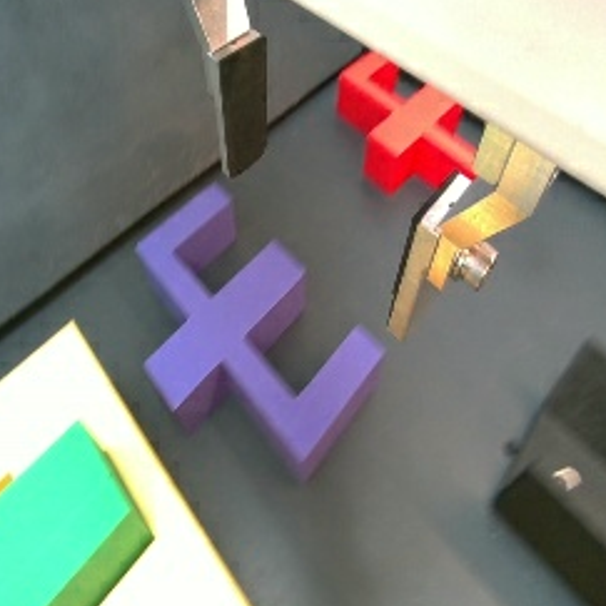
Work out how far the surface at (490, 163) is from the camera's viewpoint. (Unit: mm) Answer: About 103 mm
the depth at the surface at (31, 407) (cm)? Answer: About 17.6 cm
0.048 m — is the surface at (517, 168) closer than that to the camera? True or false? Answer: False
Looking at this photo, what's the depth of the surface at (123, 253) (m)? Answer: About 0.293 m
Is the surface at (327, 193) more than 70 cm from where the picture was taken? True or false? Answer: False
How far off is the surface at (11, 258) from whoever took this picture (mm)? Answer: About 252 mm
